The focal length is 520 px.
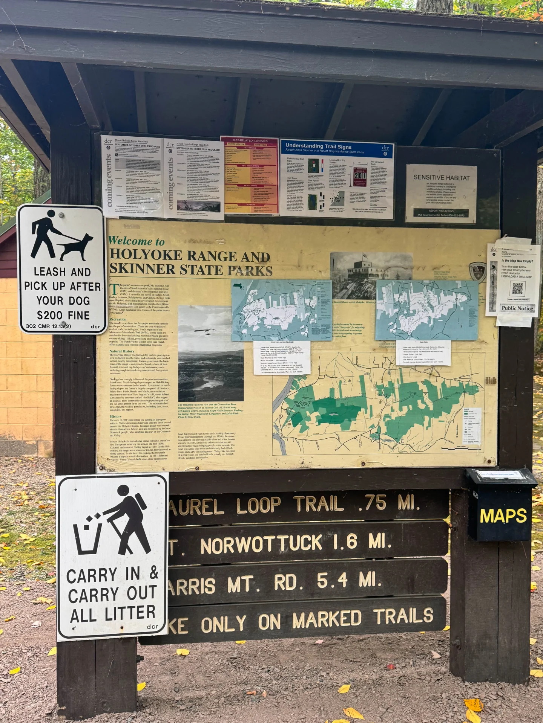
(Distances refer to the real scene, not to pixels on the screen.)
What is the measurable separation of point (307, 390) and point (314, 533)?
77 centimetres

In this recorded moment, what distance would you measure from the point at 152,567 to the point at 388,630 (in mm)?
1292

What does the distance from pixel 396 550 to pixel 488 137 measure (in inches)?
85.5

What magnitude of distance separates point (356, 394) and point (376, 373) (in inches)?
5.7

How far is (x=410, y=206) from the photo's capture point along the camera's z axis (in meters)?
2.62

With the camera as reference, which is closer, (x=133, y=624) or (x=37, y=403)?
(x=133, y=624)

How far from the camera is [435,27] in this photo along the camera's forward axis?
186 centimetres

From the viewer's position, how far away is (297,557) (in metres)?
2.74

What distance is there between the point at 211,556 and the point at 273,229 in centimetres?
169

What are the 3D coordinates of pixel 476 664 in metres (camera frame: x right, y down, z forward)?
(1.08, 1.60, 2.77)

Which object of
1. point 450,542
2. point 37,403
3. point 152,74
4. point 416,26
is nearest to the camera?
point 416,26

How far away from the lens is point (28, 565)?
4.59m

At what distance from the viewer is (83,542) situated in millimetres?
2498

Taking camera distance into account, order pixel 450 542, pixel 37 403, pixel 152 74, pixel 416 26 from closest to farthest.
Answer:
pixel 416 26 < pixel 152 74 < pixel 450 542 < pixel 37 403

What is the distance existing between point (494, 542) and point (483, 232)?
1614 millimetres

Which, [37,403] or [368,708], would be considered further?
[37,403]

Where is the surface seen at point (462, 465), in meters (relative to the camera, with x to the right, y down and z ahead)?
(0.98, 0.54, 2.69)

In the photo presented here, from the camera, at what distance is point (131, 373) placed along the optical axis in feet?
8.14

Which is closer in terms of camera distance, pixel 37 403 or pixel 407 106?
pixel 407 106

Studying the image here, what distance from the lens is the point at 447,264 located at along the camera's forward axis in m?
2.64

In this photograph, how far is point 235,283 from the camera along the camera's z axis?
2.54m

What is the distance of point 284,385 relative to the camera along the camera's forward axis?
2582 millimetres

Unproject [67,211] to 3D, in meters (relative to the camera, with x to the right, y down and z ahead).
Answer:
(-0.94, -0.69, 2.41)
